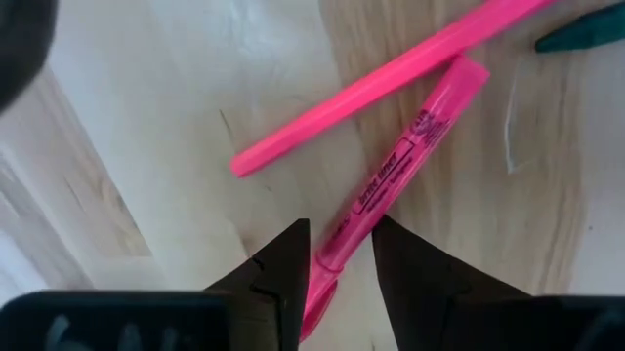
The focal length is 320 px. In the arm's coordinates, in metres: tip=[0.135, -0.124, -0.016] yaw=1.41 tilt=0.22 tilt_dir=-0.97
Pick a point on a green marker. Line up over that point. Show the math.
Green marker: at (598, 29)
Where the gripper would land: (344, 233)
Gap right in the image ≈ 0.052 m
Gap up in the image ≈ 0.065 m
Image right, in the arm's axes = (cos(yaw), sin(yaw)) = (cos(1.41), sin(1.41)) = (0.160, 0.987)
Image up, in the arm's axes = (-sin(yaw), cos(yaw)) = (-0.987, 0.160)
Move = gap right × image right + gap up × image up = 0.052 × (0.160, 0.987) + 0.065 × (-0.987, 0.160) = (-0.056, 0.062) m
Target = tip + move = (0.135, -0.124) + (-0.056, 0.062) = (0.079, -0.062) m
Length of the move = √((-0.056)² + 0.062²) = 0.084 m
Lined up already (within 0.02 m)? 0.084 ≥ 0.02, so no
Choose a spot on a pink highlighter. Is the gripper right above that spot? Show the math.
Pink highlighter: at (465, 77)
Where the gripper would land: (344, 233)
Gap right in the image ≈ 0.028 m
Gap up in the image ≈ 0.054 m
Image right, in the arm's axes = (cos(yaw), sin(yaw)) = (cos(1.41), sin(1.41)) = (0.160, 0.987)
Image up, in the arm's axes = (-sin(yaw), cos(yaw)) = (-0.987, 0.160)
Move = gap right × image right + gap up × image up = 0.028 × (0.160, 0.987) + 0.054 × (-0.987, 0.160) = (-0.049, 0.036) m
Target = tip + move = (0.135, -0.124) + (-0.049, 0.036) = (0.086, -0.088) m
Length of the move = √((-0.049)² + 0.036²) = 0.061 m
Lined up (within 0.02 m)? 0.061 ≥ 0.02, so no
